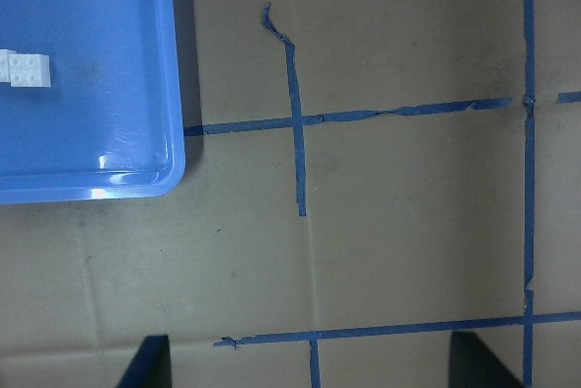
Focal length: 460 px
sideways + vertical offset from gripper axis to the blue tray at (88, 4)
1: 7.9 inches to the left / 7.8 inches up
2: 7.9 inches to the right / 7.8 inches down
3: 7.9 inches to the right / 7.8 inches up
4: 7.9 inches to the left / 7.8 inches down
1
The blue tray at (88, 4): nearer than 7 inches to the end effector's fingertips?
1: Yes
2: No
2
